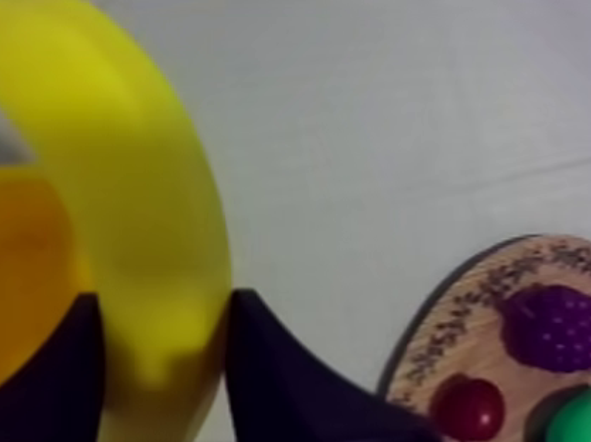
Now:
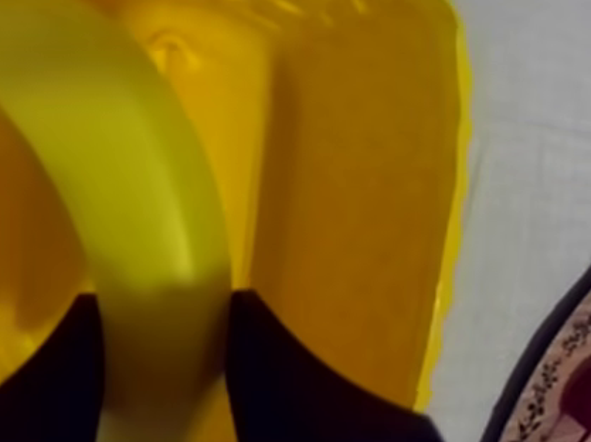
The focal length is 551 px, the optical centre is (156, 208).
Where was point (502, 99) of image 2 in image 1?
[296, 214]
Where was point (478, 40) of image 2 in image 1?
[264, 176]
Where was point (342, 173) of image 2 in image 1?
hidden
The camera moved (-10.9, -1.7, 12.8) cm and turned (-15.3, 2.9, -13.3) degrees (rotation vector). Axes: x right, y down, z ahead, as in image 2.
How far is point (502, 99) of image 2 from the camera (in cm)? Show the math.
Same point in image 1: (296, 214)
Lens distortion: too large to triangulate
Depth ≈ 26.9 cm
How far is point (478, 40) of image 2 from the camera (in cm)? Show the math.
Same point in image 1: (264, 176)
Lens distortion: too large to triangulate
Depth ≈ 26.7 cm
